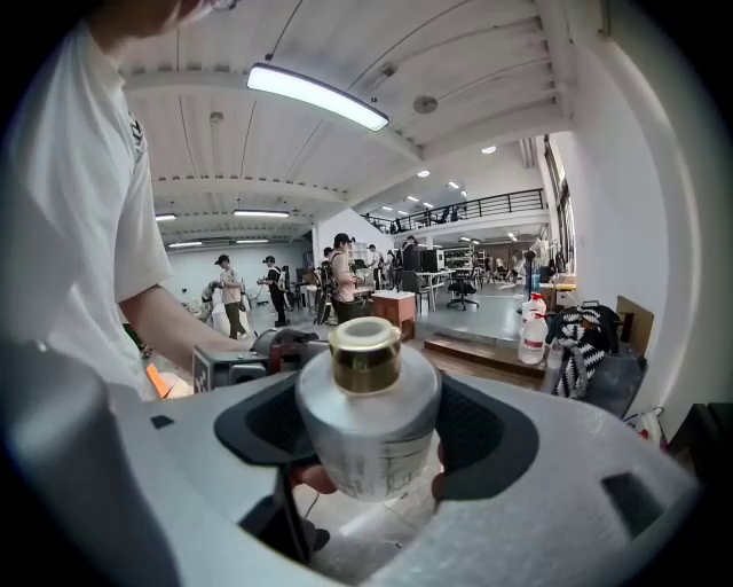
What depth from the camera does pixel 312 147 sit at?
1.894 meters

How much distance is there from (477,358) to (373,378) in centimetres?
221.9

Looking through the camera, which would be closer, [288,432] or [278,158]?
[288,432]

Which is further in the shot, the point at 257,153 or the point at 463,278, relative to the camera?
the point at 463,278

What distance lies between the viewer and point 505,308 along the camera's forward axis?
2901 millimetres

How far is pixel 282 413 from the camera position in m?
0.062

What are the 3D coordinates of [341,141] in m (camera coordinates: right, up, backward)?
(-0.363, 1.958, -1.852)

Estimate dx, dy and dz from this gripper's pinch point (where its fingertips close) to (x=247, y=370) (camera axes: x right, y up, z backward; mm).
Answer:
(-95, -14, -13)

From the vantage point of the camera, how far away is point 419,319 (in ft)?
9.876

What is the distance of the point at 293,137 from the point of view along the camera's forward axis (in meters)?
1.617

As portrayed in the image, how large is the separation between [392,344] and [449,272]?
3956 mm

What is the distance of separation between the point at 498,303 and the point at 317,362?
433.1 centimetres

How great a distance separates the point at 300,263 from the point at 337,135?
505.7cm

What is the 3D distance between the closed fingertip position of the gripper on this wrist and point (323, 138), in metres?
2.632

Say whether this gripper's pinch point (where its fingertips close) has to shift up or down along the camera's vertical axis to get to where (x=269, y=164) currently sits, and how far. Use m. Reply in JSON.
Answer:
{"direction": "up", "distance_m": 1.976}

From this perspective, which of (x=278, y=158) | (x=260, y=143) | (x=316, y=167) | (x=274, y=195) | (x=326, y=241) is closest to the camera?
(x=260, y=143)

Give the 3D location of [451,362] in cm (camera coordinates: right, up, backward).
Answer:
(97.1, -85.5, -184.5)

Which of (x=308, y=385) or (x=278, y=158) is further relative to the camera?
(x=278, y=158)

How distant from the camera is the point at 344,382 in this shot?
6.5 centimetres

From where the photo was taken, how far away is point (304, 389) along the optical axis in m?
0.068

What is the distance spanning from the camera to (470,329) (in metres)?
2.290

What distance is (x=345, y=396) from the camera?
6.4cm

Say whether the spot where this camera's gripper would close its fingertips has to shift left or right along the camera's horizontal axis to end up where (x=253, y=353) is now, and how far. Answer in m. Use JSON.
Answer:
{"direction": "left", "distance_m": 0.106}

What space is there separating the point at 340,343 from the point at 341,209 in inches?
174.69

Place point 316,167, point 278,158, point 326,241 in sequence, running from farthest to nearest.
1. point 326,241
2. point 316,167
3. point 278,158

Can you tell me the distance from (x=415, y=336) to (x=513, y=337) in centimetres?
152.8

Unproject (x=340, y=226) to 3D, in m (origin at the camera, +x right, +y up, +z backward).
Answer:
(-0.898, 2.000, -5.191)
